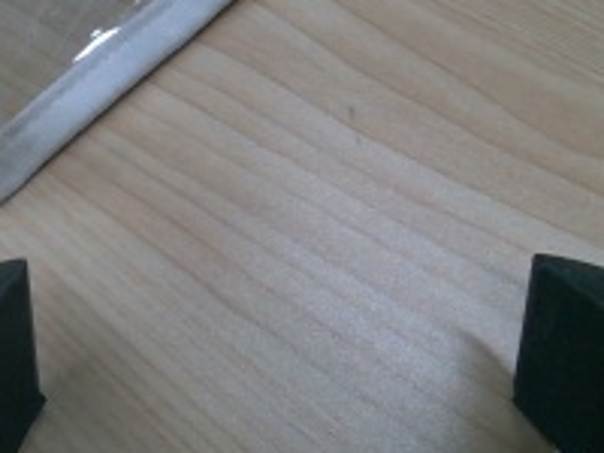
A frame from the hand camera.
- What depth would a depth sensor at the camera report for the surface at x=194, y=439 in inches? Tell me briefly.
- 3.9 inches.
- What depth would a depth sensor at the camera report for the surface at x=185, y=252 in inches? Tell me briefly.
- 4.5 inches.
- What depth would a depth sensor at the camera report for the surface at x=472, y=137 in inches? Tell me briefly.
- 5.3 inches.
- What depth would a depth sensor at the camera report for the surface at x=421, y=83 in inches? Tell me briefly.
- 5.6 inches.
